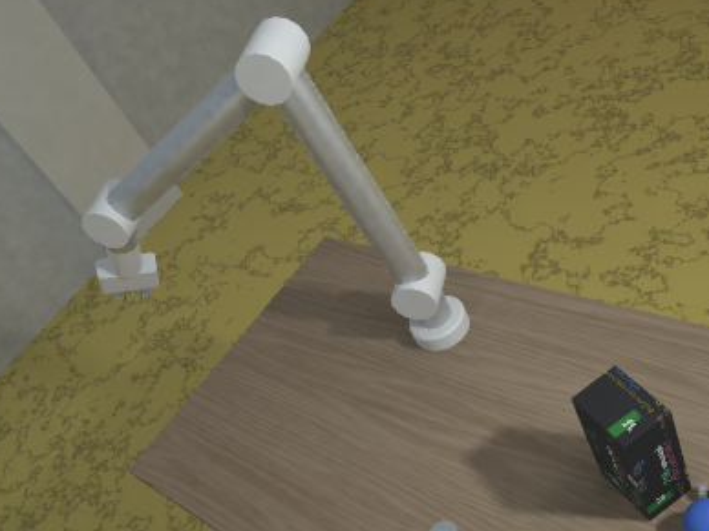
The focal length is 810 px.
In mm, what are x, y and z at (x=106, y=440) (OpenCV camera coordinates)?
(-792, 563, 2580)

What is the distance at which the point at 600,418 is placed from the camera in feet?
2.831

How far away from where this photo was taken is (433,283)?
119.3cm

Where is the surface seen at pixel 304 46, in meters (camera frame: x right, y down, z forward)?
(-0.059, -0.259, 0.991)

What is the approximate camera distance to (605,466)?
0.951 m

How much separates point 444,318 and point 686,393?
14.54 inches

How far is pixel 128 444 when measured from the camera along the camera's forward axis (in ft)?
8.277

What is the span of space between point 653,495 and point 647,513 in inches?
1.17

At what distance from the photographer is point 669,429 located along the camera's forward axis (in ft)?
2.791

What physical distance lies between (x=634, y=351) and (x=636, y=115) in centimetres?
168.1

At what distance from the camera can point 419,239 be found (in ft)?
8.603

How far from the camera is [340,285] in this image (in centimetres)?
147.5

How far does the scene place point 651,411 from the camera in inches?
33.20

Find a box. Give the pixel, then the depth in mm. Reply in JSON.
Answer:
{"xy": [633, 442], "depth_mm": 832}
